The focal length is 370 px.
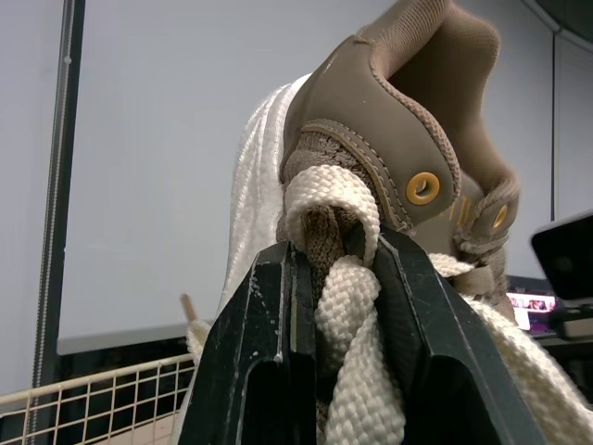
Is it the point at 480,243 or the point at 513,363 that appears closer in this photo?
the point at 513,363

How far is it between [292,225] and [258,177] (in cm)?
5.5

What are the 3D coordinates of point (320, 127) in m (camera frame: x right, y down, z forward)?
(0.005, -0.022, 0.090)

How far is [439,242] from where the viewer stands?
0.350 ft

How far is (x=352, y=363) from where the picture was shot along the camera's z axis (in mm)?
65

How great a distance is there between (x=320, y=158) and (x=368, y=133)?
0.042 feet

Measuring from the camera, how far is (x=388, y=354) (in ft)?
0.221

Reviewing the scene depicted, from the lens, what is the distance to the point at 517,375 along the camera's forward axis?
7.0cm

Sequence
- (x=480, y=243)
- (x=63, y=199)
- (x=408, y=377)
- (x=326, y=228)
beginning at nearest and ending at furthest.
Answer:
(x=408, y=377) → (x=326, y=228) → (x=480, y=243) → (x=63, y=199)

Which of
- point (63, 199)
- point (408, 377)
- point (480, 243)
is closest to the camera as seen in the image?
point (408, 377)

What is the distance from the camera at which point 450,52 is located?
4.17 inches

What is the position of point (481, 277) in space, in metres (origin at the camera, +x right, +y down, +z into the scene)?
(0.051, 0.017, 0.102)

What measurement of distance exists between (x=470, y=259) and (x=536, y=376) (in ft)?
0.158

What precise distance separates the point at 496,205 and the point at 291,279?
75 millimetres

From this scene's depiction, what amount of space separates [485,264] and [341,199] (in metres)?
0.063

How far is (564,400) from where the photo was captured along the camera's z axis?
0.214ft

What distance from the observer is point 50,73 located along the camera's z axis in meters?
0.630

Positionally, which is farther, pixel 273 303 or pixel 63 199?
pixel 63 199

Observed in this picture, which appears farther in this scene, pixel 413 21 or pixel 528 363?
pixel 413 21

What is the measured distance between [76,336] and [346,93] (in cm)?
75.9

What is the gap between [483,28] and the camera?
103mm

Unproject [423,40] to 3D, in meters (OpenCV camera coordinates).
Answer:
(0.035, -0.050, 0.102)

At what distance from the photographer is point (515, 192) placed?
0.368 feet
